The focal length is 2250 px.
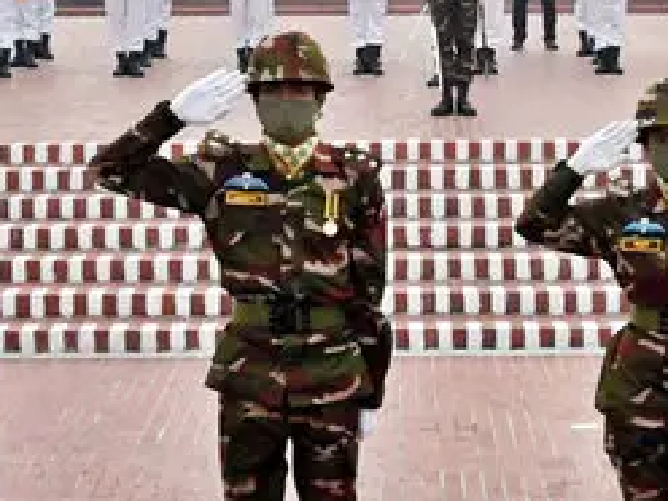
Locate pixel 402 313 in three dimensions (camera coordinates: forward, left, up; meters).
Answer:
(11.90, -0.36, -0.33)

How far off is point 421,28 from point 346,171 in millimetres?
18625

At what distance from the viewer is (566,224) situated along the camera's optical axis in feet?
18.8

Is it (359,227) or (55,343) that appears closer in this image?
(359,227)

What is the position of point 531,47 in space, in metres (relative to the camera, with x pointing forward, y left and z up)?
(21.63, -1.91, 1.96)

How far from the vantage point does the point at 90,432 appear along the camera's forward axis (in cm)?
961

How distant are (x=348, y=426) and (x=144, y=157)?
865 mm

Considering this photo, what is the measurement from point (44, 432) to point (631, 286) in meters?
4.42

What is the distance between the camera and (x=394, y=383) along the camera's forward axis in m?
10.5

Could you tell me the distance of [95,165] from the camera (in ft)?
18.6

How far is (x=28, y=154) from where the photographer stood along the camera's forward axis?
1381cm

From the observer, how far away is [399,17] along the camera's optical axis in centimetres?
2724

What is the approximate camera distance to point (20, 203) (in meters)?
13.5

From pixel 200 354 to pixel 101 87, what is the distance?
7079 mm

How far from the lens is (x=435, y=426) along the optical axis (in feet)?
31.5

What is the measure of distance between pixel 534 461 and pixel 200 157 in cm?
351

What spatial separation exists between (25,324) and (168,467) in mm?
2866

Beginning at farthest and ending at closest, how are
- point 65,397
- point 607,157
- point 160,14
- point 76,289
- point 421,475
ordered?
point 160,14 → point 76,289 → point 65,397 → point 421,475 → point 607,157

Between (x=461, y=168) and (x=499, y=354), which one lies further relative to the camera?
(x=461, y=168)

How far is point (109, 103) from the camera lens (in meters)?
16.9

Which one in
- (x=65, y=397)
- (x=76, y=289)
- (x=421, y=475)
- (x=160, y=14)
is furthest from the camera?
(x=160, y=14)

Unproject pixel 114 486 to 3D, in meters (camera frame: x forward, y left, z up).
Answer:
(8.61, 0.83, -0.89)
